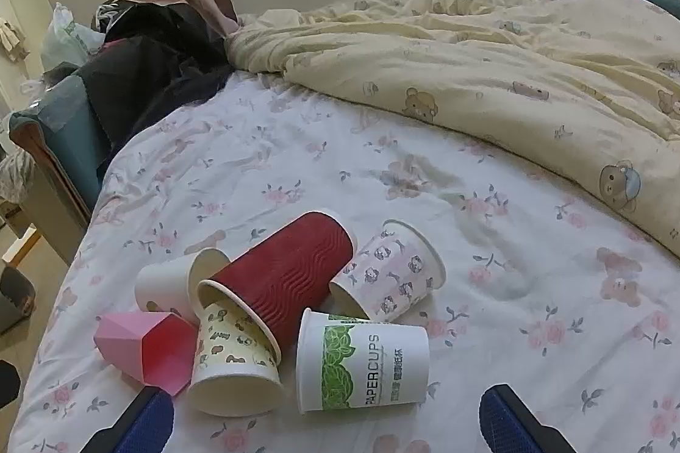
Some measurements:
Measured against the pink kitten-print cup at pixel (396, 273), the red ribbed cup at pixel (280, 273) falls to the left in the image.
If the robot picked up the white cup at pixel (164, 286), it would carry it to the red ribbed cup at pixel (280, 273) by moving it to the right in the frame.
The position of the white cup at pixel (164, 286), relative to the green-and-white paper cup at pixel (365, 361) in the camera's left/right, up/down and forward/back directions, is 6.5 inches to the left, 1.8 inches up and 3.1 inches forward.
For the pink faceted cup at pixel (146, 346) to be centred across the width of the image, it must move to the right.
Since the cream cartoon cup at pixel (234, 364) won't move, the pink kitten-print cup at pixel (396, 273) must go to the left in the image to meet it.
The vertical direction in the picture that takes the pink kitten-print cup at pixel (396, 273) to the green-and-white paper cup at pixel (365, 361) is down.
